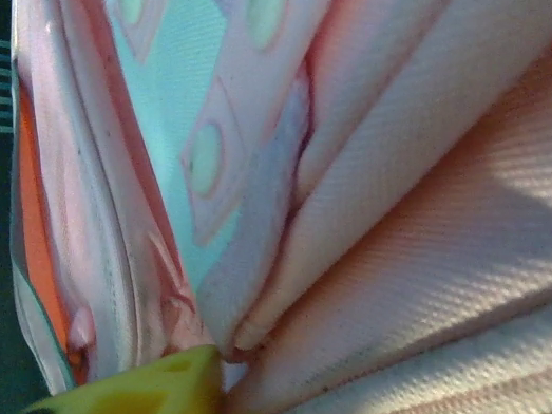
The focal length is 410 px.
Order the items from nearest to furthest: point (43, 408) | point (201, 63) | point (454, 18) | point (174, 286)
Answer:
point (454, 18)
point (43, 408)
point (201, 63)
point (174, 286)

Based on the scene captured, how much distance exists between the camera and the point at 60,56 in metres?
0.131

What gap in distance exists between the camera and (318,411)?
61 mm

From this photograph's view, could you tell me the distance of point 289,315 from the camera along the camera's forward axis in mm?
72

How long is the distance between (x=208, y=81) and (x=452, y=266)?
0.198 ft

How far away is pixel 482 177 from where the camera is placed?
49 millimetres

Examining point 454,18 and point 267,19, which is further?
point 267,19

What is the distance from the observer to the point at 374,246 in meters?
0.060

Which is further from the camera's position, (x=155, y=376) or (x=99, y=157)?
(x=99, y=157)

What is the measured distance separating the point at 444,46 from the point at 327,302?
4.0 cm

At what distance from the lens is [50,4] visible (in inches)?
5.21

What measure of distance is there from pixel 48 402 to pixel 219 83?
0.063m

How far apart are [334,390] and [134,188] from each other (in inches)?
3.31

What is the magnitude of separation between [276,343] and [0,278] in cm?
57.4

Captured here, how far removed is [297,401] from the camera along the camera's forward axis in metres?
0.065

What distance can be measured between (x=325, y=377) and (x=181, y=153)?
0.058 metres

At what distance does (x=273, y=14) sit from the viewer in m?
0.067

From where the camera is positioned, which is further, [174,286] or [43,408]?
[174,286]

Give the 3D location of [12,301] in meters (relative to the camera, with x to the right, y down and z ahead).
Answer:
(-0.332, 0.120, 0.534)

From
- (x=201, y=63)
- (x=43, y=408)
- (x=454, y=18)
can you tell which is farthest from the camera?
(x=201, y=63)

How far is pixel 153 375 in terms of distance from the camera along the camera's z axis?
7.6cm

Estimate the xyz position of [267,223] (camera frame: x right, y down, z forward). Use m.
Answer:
(-0.001, 0.003, 0.067)

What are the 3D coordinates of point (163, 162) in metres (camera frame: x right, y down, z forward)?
(-0.027, -0.011, 0.102)
